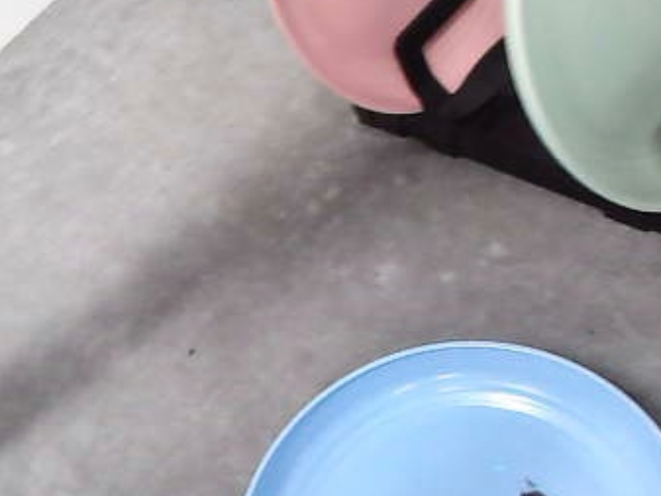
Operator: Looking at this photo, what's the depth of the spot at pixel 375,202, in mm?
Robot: Roughly 556 mm.
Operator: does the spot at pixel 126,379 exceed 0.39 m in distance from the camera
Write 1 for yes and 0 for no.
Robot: 1
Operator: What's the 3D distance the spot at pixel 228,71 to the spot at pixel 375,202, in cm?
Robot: Just about 21.6 cm.
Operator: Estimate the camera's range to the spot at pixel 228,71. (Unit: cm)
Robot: Somewhere near 70.5 cm.
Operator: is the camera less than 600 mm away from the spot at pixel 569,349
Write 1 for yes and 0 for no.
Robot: 1
